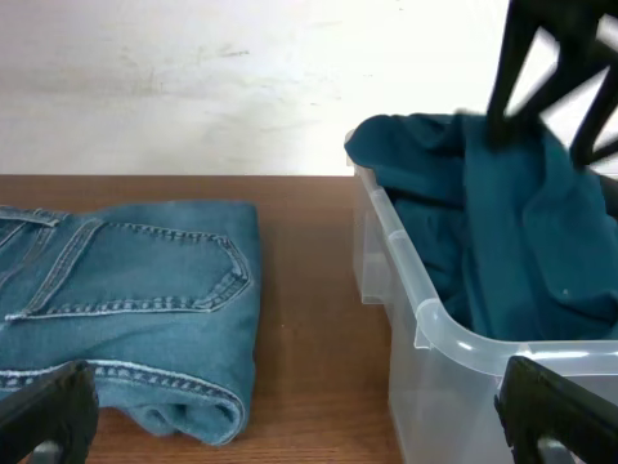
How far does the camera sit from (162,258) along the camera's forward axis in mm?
344

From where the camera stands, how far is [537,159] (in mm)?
253

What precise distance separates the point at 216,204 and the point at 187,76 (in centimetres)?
22.0

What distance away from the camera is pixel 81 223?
374mm

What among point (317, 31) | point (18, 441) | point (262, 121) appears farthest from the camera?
point (262, 121)

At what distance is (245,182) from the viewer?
1.976ft

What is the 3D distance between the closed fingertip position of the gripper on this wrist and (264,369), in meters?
0.228

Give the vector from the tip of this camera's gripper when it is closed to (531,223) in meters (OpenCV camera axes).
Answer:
(0.130, -0.039, 0.146)

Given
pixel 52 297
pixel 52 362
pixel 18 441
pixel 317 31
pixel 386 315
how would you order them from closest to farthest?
pixel 18 441, pixel 52 362, pixel 52 297, pixel 386 315, pixel 317 31

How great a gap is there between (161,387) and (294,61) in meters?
0.449

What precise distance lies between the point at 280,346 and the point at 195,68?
39.3 cm

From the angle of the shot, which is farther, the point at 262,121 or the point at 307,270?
the point at 262,121

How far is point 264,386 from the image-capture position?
297mm

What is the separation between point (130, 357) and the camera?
0.249m

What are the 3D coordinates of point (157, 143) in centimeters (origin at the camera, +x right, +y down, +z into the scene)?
(-21.6, -12.6, 59.1)

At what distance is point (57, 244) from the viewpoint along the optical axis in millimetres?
344

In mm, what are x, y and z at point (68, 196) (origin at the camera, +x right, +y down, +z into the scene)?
(-316, -47, 542)

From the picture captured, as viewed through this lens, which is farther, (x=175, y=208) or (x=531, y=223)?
(x=175, y=208)

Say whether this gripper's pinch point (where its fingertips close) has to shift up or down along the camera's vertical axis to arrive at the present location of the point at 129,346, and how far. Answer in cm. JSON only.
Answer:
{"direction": "down", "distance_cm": 3.6}

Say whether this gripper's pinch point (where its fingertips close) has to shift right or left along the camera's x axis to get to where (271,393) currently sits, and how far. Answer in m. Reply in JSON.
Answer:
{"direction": "left", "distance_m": 0.024}

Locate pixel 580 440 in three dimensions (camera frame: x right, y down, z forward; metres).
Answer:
(0.045, 0.035, 0.070)

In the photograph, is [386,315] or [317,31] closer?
[386,315]

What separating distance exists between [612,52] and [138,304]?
0.291 metres

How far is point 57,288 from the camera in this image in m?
0.290

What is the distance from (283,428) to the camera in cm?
26.9

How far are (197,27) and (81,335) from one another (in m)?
0.418

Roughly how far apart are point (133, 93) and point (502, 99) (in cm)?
48.3
